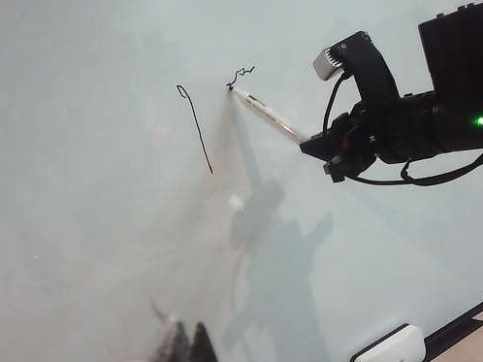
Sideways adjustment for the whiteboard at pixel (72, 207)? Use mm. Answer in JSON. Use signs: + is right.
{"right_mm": -171}
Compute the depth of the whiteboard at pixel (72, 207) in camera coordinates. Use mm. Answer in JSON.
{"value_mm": 493}
